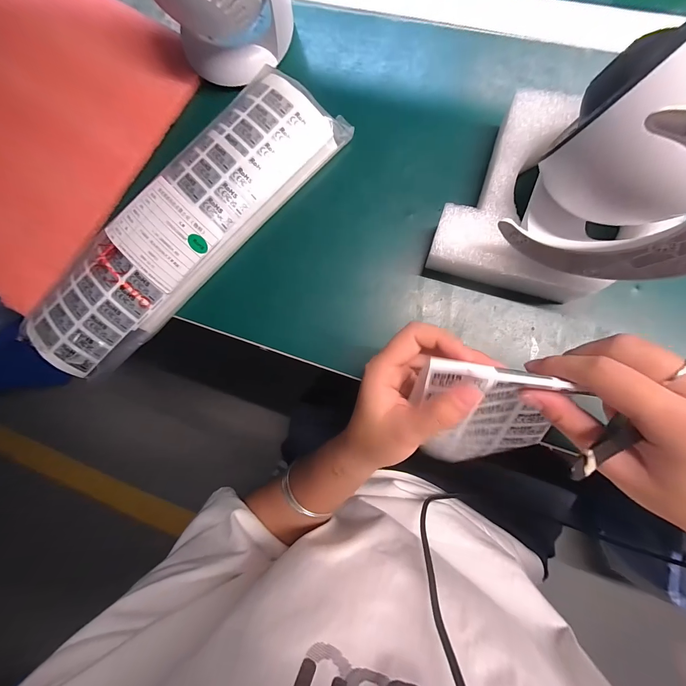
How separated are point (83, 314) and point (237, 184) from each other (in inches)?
7.19

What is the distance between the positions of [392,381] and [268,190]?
212 mm

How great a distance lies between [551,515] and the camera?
0.428 meters

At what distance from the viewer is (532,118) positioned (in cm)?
23.3

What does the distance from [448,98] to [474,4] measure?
10.2cm

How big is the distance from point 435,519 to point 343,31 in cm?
50.7

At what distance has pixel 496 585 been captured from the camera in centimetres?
26.6

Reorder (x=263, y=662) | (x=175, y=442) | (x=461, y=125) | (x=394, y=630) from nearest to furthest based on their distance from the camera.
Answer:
(x=263, y=662), (x=394, y=630), (x=461, y=125), (x=175, y=442)

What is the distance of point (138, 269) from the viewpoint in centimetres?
27.3

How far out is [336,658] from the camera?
0.582 feet

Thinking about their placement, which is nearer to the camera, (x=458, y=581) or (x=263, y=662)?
(x=263, y=662)

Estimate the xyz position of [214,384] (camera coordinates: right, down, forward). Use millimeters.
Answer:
(-490, 159, 1149)

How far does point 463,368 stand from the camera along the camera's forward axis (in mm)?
175

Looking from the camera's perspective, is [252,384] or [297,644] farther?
[252,384]

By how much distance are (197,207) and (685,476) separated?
367mm

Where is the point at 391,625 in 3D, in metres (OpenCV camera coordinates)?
(0.032, 0.187, 0.200)

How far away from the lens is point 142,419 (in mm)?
1044

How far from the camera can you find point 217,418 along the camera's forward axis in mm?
1228

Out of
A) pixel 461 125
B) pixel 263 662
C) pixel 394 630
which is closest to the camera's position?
pixel 263 662

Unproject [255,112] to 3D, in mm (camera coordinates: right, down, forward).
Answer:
(-80, -211, 276)

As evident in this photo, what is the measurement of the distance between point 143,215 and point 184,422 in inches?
41.76

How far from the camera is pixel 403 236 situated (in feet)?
0.994

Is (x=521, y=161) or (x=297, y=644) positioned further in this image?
(x=521, y=161)
